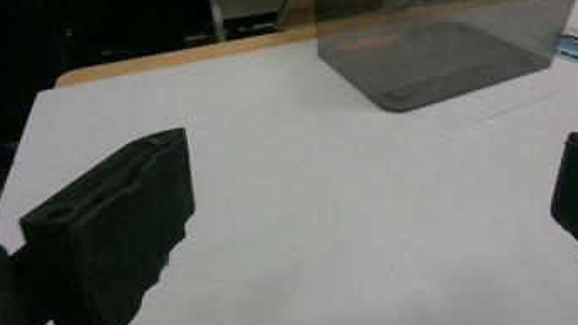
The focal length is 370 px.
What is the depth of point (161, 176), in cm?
7.4
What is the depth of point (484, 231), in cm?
22.1
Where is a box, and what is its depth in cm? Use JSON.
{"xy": [441, 19], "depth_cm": 29.3}
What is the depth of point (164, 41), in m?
1.646
